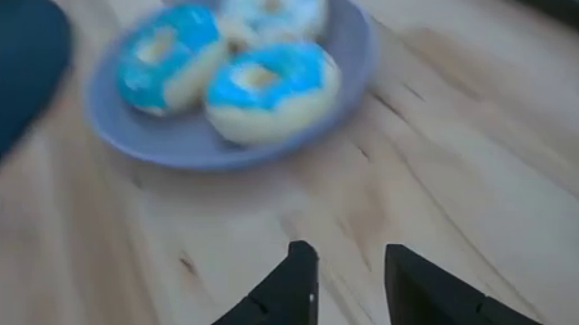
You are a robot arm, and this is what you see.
Suppose a half-photo thumbnail must exclude the part of the lavender plate at (176, 141). Which half, right or left, should it show?
right
If y coordinates were measured upward from the bottom edge of the photo, which of the blue-iced donut at (274, 89) or the small white donut at (274, 4) would have the larger y?
the small white donut
Which border of the frame, left or right, lies nearest the lavender plate at (176, 141)?
left
